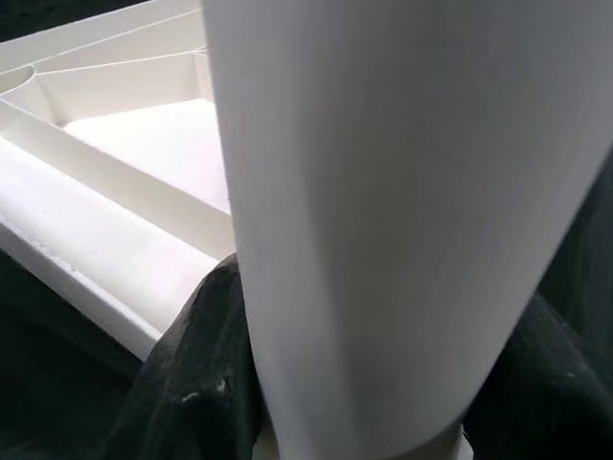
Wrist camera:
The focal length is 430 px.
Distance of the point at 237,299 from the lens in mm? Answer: approx. 65 mm
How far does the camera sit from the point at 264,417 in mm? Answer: approx. 67 mm
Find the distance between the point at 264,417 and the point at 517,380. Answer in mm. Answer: approx. 38 mm
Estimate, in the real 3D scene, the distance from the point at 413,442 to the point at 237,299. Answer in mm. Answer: approx. 33 mm
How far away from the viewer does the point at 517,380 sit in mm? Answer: approx. 57 mm
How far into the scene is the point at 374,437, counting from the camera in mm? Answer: approx. 60 mm
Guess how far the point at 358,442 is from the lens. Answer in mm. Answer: approx. 60 mm
